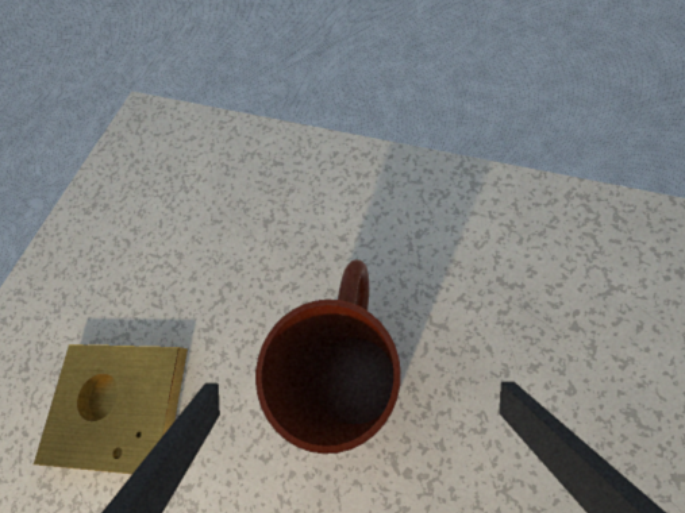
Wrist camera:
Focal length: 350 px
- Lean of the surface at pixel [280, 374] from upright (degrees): 0
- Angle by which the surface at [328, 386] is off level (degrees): 0
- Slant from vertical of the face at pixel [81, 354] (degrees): 90
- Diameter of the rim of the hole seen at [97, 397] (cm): 4
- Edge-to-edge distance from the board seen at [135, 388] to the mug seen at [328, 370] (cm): 11
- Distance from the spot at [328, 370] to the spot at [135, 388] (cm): 15
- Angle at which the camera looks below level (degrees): 67
